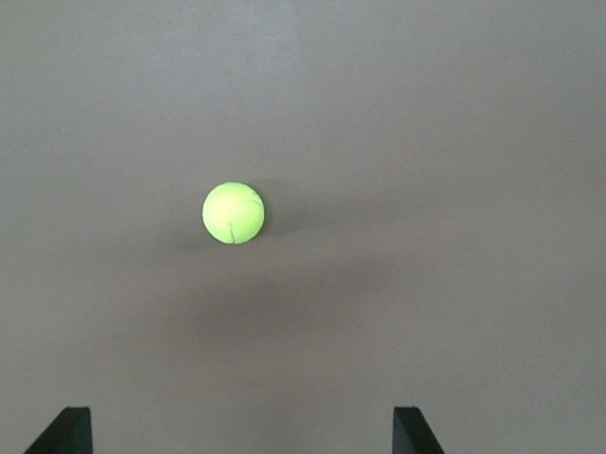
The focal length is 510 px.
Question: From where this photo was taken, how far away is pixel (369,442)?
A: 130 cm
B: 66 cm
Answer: B: 66 cm

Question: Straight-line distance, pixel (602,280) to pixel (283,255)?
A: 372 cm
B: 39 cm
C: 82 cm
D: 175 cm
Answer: B: 39 cm

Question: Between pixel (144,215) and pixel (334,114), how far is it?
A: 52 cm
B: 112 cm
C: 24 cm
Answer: C: 24 cm

